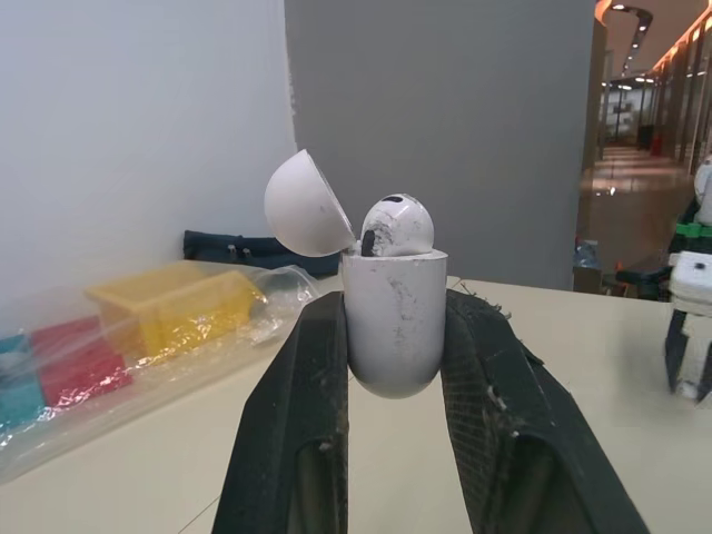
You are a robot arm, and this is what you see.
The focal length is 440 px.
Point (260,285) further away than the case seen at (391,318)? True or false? true
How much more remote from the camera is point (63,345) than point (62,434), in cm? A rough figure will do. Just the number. 9
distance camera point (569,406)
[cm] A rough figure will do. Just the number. 6
